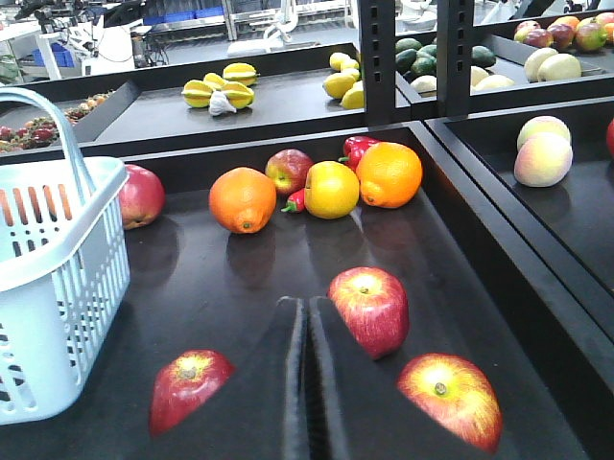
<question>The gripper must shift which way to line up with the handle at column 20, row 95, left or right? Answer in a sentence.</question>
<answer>To line up with the handle at column 20, row 95, the gripper must shift left.</answer>
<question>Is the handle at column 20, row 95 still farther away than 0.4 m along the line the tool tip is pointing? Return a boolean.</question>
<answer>false</answer>
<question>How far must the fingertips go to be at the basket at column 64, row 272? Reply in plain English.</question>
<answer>Straight-line range from the fingertips to the basket at column 64, row 272: 31.4 cm.</answer>
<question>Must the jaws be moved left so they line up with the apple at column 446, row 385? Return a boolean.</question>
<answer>false</answer>
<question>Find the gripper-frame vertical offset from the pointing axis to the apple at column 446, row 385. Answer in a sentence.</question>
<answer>The TCP, moving up or down in the end effector's frame to center on the apple at column 446, row 385, needs to go 14.9 cm down.</answer>
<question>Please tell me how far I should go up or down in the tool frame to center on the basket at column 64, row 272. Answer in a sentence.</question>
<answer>The gripper's vertical error to the basket at column 64, row 272, expressed in its own frame, is 10.6 cm down.</answer>
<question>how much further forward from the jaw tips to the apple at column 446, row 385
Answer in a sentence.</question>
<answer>Along where the gripper points, the separation between its tips and the apple at column 446, row 385 is 15.0 cm.</answer>
